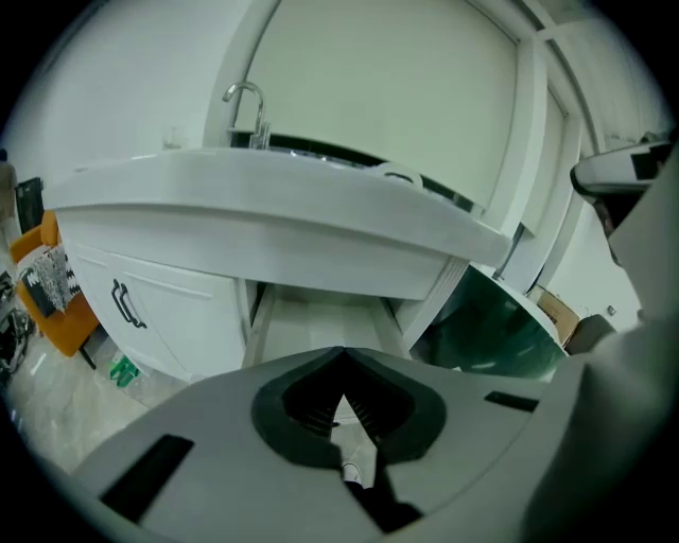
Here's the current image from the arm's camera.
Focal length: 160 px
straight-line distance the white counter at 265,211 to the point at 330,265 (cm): 9.5
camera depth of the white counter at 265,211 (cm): 13.2
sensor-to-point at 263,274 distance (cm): 19.1
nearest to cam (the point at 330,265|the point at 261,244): point at 261,244
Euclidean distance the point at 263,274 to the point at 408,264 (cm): 19.1
